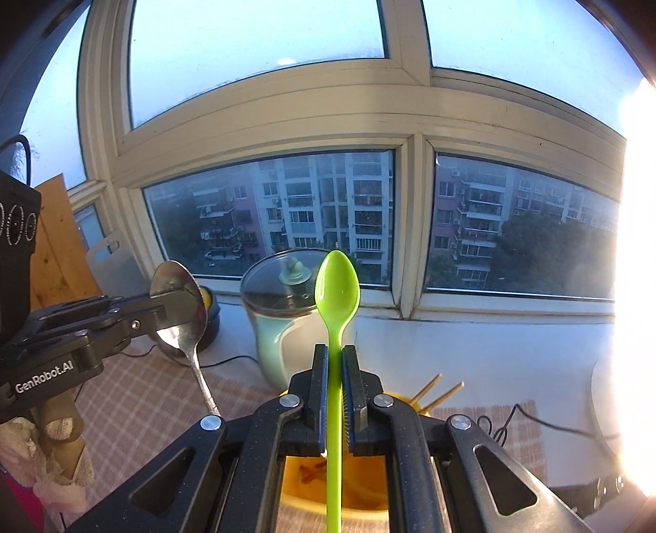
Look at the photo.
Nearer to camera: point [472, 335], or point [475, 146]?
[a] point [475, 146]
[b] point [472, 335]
a
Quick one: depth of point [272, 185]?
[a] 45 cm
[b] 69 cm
a
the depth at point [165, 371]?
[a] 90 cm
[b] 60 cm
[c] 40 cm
c
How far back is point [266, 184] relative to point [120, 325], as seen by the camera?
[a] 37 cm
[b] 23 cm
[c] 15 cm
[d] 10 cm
a
